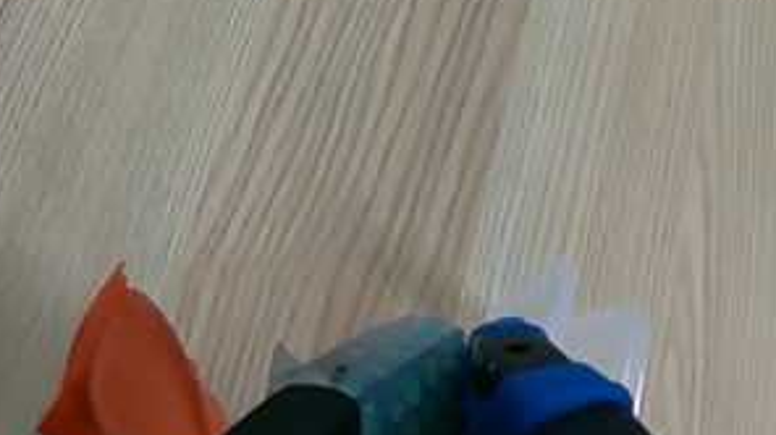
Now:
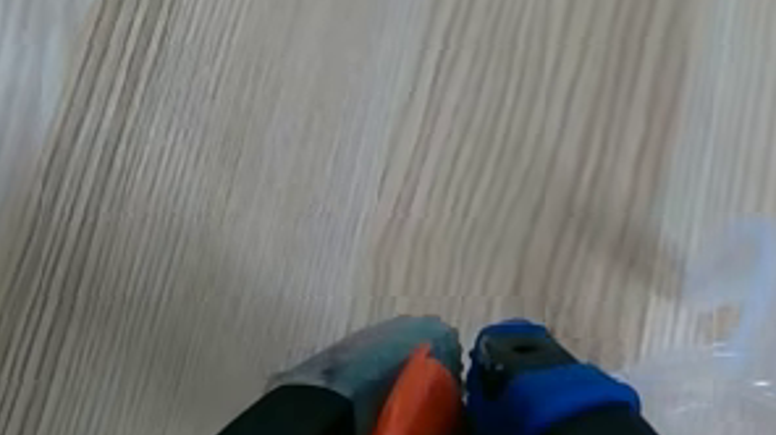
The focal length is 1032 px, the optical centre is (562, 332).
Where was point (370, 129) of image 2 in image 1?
[193, 155]
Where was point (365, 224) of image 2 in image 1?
[179, 244]
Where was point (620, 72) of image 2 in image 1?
[438, 131]
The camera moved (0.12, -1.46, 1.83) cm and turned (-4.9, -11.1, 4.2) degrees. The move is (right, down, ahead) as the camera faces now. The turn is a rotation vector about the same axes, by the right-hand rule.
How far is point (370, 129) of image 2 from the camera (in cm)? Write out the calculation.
In image 1: (193, 155)
Lens distortion: small
With the camera's turn undone = (193, 155) rotated by (4.9, 11.1, -4.2) degrees = (388, 93)
Parallax in y = 93 − 129 = -36 px
Pixels from centre = 93 − 332 = -239 px
Depth = (focal length × move down − pixels from centre × move ahead) / parallax = (1032 × (-1.46) − (-239) × 1.83) / (-36) = (-1506.72 − (-437.37)) / (-36) = -1069.35 / (-36) = 29.7 cm
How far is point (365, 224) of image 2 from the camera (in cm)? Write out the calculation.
In image 1: (179, 244)
Lens distortion: small
With the camera's turn undone = (179, 244) rotated by (4.9, 11.1, -4.2) degrees = (383, 181)
Parallax in y = 181 − 224 = -43 px
Pixels from centre = 181 − 332 = -151 px
Depth = (focal length × move down − pixels from centre × move ahead) / parallax = (1032 × (-1.46) − (-151) × 1.83) / (-43) = (-1506.72 − (-276.33)) / (-43) = -1230.39 / (-43) = 28.6 cm
